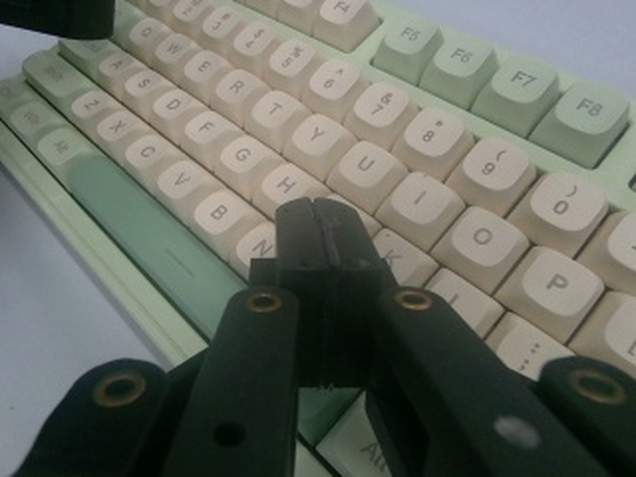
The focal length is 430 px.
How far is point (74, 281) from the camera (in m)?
0.159
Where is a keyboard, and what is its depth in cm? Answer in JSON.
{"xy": [249, 104], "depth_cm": 14.7}
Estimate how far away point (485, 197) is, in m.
0.113
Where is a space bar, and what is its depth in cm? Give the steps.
Pixel: (181, 265)
Opposite edges: (134, 260), (175, 219)
Size in the image = sqrt((175 - 134)**2 + (260 - 219)**2) = 58 px
True size ~ 1.7 cm
Distance from the camera = focal length * true size / size in the image = 430 * 1.7 / 58 = 12.6 cm
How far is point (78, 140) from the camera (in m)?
0.156
